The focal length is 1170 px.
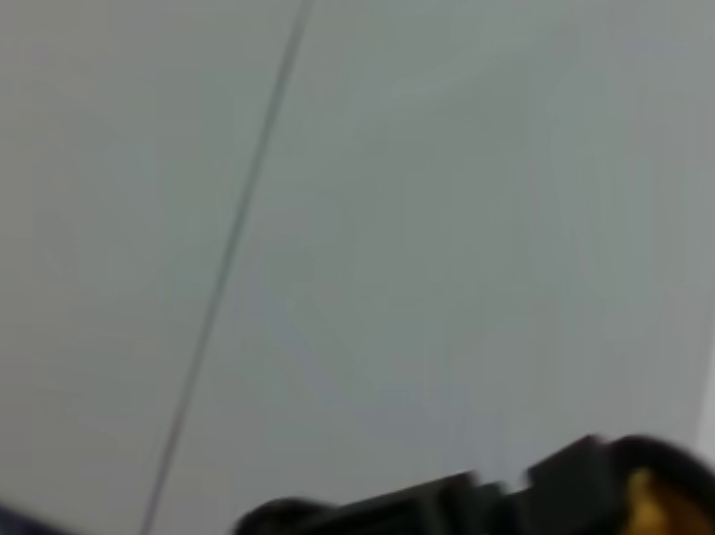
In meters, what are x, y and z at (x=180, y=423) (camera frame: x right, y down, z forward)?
(-0.109, 0.096, 0.729)

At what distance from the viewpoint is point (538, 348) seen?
85.7 centimetres

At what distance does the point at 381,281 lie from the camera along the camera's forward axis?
0.810 m

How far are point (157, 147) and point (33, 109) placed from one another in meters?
0.078

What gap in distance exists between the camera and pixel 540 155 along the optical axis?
892mm

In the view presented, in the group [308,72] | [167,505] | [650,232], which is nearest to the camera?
[167,505]

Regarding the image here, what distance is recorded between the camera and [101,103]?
74.5 cm

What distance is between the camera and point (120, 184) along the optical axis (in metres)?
0.741

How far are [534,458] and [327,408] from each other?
166 mm

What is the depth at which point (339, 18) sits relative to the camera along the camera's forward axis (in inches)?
32.87

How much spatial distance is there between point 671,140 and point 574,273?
16.1cm

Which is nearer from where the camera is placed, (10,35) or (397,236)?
(10,35)

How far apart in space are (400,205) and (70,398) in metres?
0.265

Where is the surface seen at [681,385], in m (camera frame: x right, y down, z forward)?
(0.254, 0.093, 0.911)

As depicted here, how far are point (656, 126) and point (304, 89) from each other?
0.315 meters

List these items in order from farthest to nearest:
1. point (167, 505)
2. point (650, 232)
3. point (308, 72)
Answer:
point (650, 232), point (308, 72), point (167, 505)

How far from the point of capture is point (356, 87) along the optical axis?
32.68 inches

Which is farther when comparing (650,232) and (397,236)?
(650,232)

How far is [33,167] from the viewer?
72.0 centimetres

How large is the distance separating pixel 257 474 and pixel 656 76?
478 millimetres

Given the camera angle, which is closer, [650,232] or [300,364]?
[300,364]

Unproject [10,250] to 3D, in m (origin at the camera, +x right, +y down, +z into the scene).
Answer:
(-0.204, -0.010, 0.705)

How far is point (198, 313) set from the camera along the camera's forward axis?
747 mm
